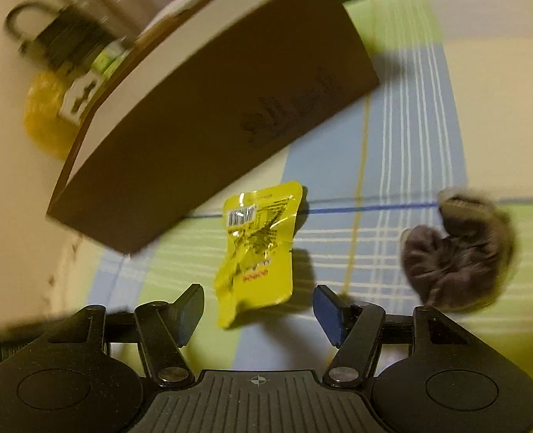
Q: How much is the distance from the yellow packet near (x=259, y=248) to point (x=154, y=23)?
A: approx 16.8 in
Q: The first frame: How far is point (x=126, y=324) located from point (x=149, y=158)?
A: Looks like 6.8 in.
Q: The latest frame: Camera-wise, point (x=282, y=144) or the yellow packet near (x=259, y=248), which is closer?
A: The nearer one is the yellow packet near (x=259, y=248).
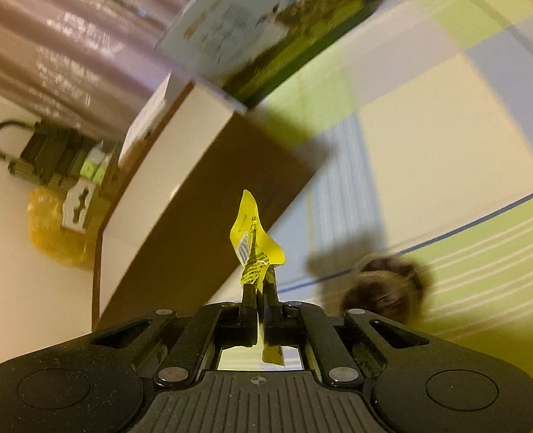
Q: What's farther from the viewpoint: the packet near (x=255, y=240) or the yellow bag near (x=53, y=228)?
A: I'd go with the yellow bag.
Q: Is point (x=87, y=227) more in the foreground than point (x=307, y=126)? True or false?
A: false
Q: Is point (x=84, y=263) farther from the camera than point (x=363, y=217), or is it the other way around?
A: Point (x=84, y=263) lies farther out.
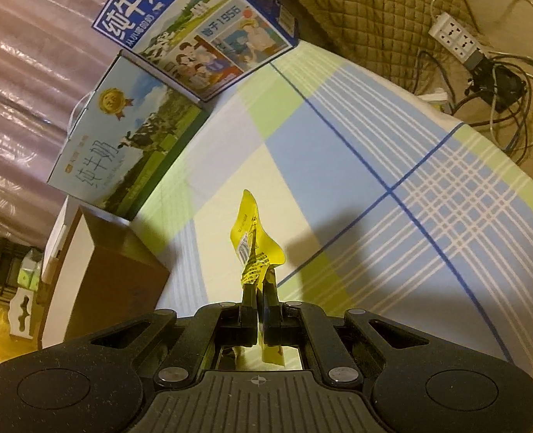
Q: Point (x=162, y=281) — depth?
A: About 15.2 in from the camera.
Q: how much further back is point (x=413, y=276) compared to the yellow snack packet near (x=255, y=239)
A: Roughly 1.5 in.
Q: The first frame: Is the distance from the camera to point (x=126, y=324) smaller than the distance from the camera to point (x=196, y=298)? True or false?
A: true
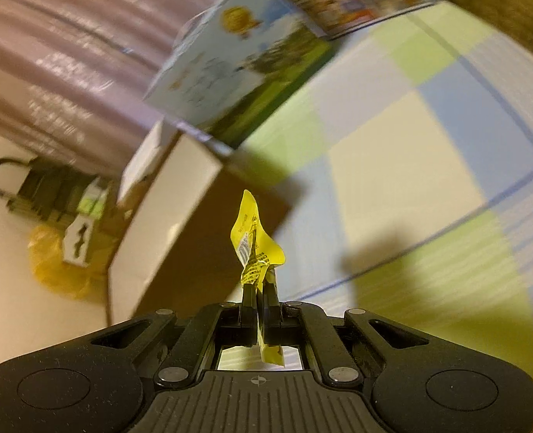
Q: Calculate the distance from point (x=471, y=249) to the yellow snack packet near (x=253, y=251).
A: Around 7.2 in.
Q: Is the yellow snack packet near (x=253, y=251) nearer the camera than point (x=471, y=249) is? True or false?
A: true
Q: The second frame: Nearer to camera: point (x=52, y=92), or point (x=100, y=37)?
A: Point (x=100, y=37), it seems.
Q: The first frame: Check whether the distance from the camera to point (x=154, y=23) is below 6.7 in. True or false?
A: false
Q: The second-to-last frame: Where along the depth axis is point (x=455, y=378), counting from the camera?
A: It's roughly 1.9 in from the lens.
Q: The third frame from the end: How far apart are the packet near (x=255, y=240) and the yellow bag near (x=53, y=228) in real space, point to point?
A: About 61.7 in, straight-line.
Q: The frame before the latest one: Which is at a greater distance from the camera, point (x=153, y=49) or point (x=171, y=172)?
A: Point (x=171, y=172) is deeper.
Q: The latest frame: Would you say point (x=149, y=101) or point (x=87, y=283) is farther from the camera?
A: Point (x=87, y=283) is the farther one.
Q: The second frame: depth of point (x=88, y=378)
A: It's about 1.9 in away.
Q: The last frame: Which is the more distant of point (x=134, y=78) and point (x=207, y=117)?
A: point (x=134, y=78)
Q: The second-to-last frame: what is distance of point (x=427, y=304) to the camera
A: Looks like 6.7 in.
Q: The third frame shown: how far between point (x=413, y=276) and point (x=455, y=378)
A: 5.9 in
